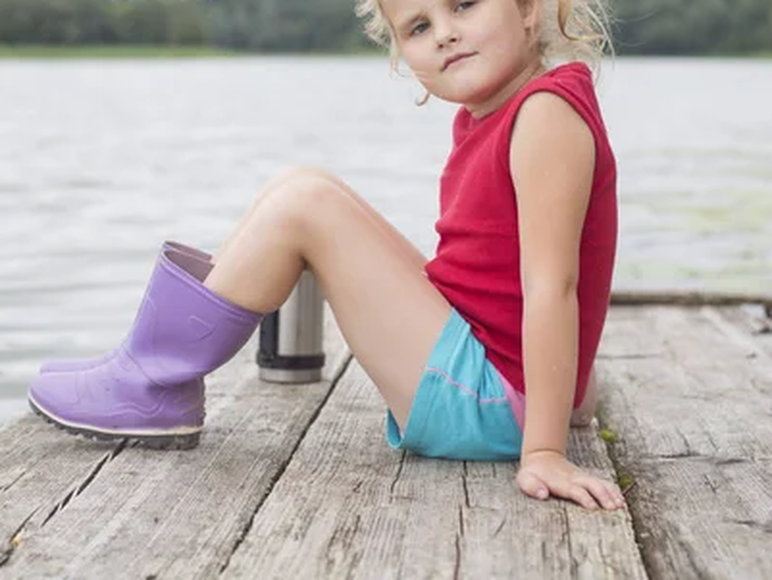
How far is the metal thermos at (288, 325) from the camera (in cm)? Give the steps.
Edge pixels: (305, 271), (306, 383)
True span across the line of sight ≈ 27.8 cm
Apparent span = √((306 − 305)² + (383 − 271)²) = 112 px
Focal length ≈ 1370 px
Depth = focal length × true span / apparent span = 1370 × 27.8 / 112 = 340.1 cm
